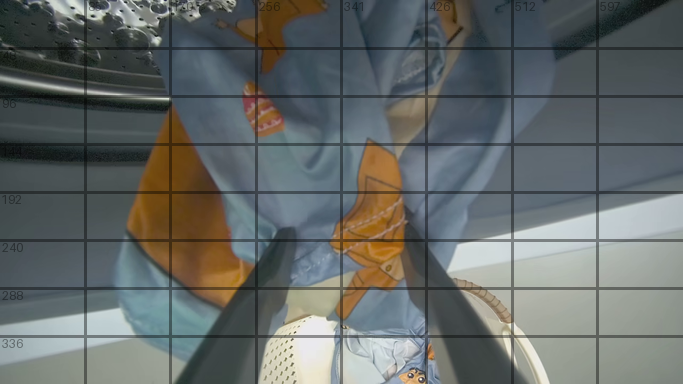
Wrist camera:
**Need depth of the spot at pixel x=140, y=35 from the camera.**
20.4 centimetres

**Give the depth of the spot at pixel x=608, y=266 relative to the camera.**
43.0 centimetres

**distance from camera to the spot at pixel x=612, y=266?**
42.9 centimetres

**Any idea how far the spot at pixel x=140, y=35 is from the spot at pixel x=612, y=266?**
72.1 centimetres

